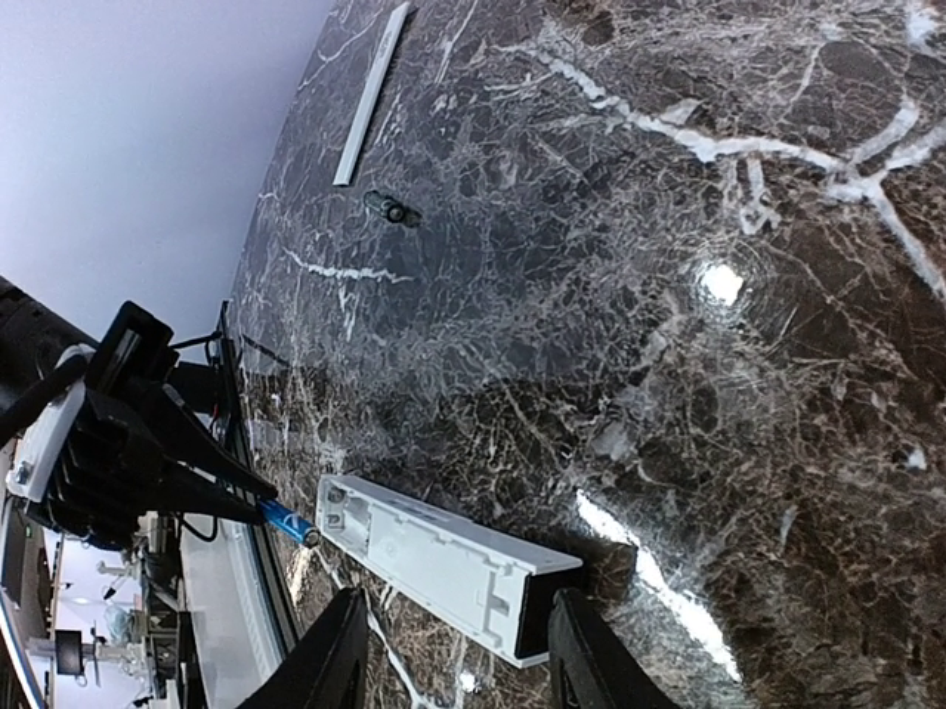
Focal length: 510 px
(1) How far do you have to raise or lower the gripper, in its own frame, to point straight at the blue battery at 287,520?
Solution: 64 millimeters down
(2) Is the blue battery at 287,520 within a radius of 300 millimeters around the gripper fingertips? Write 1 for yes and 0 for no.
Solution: 1
